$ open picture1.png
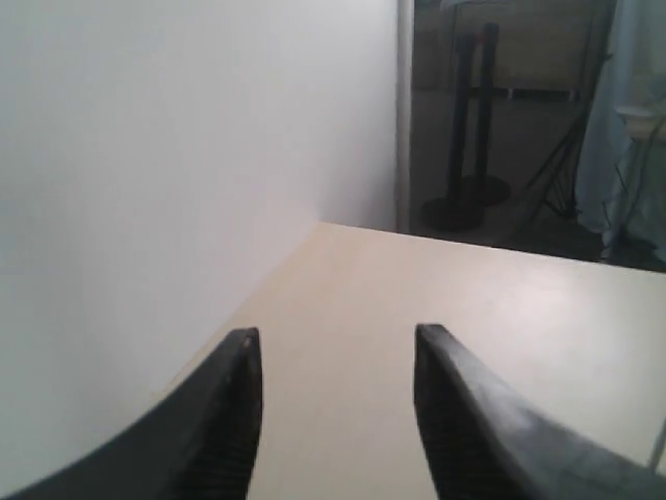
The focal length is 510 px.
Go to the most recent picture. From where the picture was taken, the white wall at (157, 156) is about 67.3 centimetres away.
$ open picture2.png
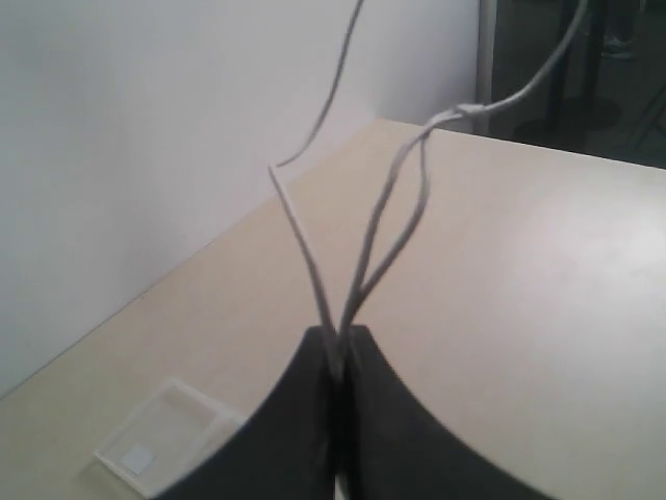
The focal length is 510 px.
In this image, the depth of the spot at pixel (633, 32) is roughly 347.5 centimetres.
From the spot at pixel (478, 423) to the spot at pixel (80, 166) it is 54.0 centimetres.
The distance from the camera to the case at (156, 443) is 55.3 centimetres.
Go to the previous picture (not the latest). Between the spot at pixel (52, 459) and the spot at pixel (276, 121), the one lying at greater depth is the spot at pixel (276, 121).
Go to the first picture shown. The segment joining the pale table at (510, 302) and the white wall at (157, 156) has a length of 61.2 centimetres.
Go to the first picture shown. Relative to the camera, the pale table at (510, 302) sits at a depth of 87.8 centimetres.
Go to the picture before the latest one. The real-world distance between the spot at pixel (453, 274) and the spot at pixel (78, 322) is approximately 63.4 centimetres.
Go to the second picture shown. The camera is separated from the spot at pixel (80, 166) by 62.7 centimetres.
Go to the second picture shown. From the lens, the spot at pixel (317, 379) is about 9.0 centimetres away.
